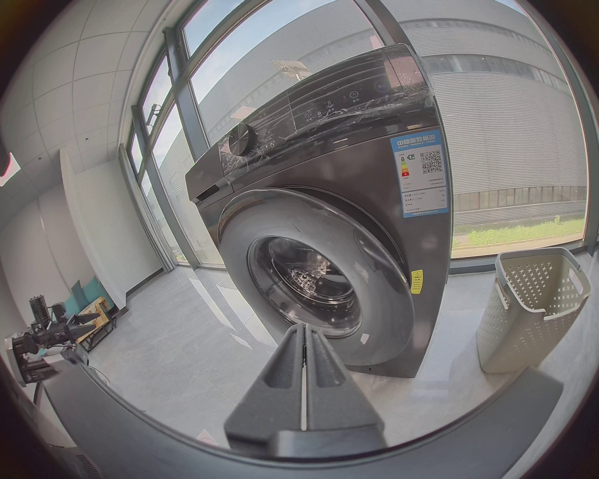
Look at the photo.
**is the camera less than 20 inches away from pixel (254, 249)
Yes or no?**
yes

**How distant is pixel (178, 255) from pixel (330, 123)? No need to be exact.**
about 137 inches

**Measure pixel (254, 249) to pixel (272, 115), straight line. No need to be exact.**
about 11 inches

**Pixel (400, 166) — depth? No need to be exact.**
about 7 inches

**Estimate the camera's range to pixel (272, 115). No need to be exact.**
about 8 inches

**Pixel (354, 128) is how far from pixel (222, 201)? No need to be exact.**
about 13 inches

